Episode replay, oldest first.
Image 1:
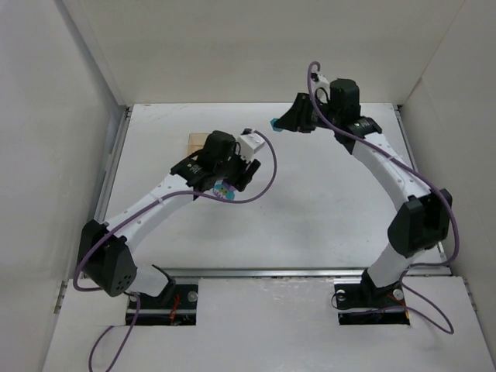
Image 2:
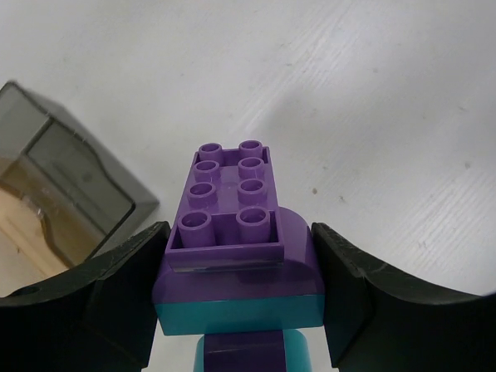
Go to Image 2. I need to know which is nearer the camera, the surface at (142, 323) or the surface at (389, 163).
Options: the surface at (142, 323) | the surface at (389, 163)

the surface at (142, 323)

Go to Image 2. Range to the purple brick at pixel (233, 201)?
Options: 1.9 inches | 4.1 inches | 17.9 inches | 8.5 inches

4.1 inches

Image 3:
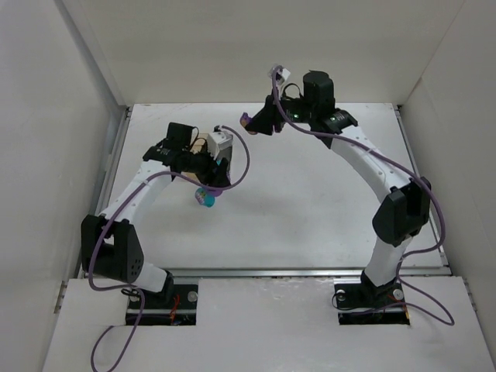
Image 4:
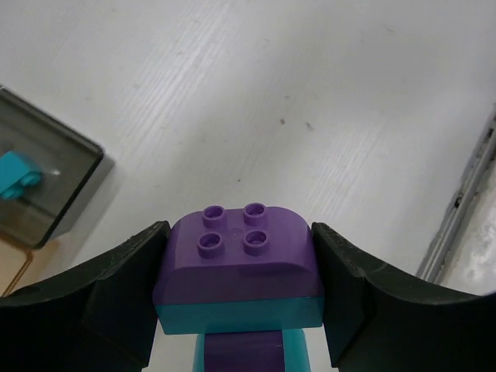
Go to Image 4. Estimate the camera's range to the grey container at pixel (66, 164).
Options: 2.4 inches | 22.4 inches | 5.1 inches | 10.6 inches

10.6 inches

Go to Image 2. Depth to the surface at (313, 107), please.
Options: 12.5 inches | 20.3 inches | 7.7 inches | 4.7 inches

12.5 inches

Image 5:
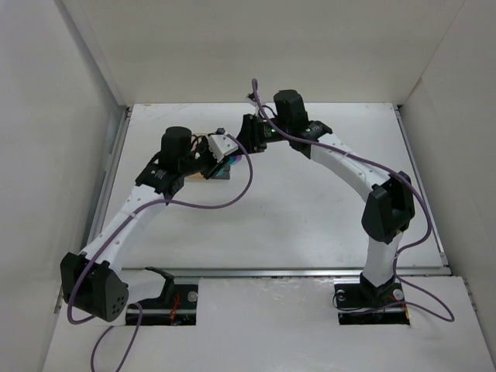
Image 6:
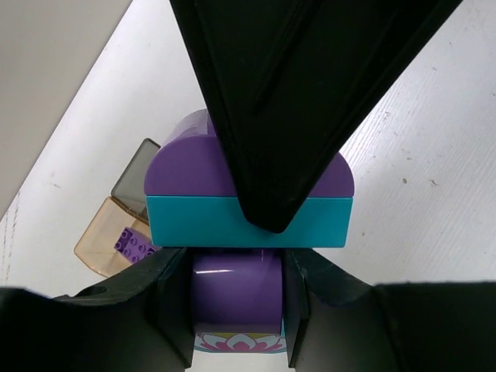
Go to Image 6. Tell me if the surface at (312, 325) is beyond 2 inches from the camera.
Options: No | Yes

Yes

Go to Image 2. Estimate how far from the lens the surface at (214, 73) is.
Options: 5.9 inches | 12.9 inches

12.9 inches

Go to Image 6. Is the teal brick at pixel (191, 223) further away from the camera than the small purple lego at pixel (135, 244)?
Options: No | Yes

No

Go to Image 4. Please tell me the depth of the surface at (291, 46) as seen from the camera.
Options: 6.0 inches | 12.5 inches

12.5 inches

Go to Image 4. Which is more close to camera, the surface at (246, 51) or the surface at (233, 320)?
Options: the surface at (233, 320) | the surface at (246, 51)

the surface at (233, 320)

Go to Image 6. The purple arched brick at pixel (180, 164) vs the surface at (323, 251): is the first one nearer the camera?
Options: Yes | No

Yes

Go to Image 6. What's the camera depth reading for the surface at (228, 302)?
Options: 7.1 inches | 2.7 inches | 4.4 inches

4.4 inches

